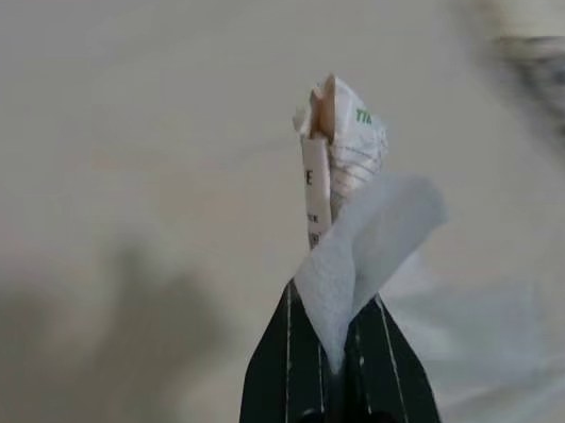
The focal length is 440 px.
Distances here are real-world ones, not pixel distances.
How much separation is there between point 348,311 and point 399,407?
0.057 feet

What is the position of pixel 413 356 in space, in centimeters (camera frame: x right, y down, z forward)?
(2.2, 2.5, 7.2)

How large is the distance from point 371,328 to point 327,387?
0.041ft

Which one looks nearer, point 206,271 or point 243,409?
point 243,409

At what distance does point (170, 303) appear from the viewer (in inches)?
11.25

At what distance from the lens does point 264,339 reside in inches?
2.93

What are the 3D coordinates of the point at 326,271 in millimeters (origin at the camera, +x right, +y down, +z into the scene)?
(8, 11, 76)

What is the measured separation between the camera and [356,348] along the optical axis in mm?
72

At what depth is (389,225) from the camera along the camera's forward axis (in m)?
0.080

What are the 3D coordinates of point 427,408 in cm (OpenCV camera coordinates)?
(2.2, 3.0, 6.5)

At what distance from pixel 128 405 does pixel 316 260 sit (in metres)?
0.224

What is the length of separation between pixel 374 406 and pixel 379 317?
0.017m

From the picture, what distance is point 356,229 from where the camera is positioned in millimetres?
79

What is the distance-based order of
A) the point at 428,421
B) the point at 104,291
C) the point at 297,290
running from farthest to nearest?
the point at 104,291
the point at 297,290
the point at 428,421

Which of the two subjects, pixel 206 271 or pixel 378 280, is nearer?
pixel 378 280

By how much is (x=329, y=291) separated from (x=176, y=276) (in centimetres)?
23.7

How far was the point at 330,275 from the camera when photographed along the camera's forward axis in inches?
2.96

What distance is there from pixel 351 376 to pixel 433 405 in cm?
1.4

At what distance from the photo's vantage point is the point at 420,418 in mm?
64

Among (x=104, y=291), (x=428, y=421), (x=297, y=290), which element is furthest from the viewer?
(x=104, y=291)

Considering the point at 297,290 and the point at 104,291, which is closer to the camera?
the point at 297,290

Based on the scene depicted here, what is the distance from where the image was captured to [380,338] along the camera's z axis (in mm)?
74

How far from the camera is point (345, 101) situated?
0.089 meters
